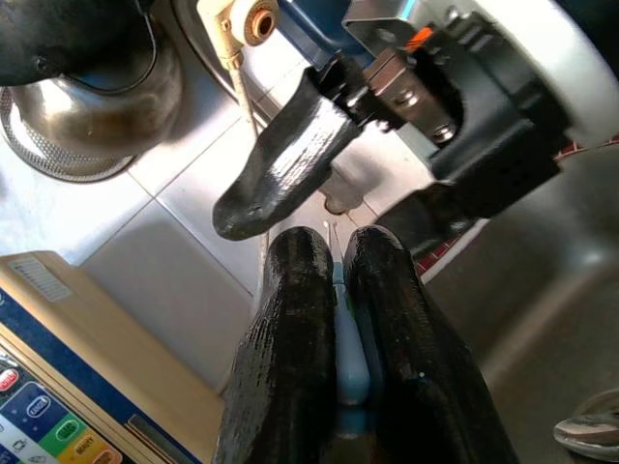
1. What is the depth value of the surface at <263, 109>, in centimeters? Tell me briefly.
Somewhere near 52.5 centimeters.
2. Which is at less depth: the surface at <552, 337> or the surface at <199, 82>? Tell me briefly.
That's the surface at <552, 337>.
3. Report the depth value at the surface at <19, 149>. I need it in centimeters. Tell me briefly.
I'd say 45.0 centimeters.
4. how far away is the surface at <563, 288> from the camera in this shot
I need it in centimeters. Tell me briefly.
About 44.3 centimeters.
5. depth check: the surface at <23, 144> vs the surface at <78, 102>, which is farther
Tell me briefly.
The surface at <23, 144> is the farther one.
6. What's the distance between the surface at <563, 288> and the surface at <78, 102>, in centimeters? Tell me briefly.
My estimate is 55.0 centimeters.
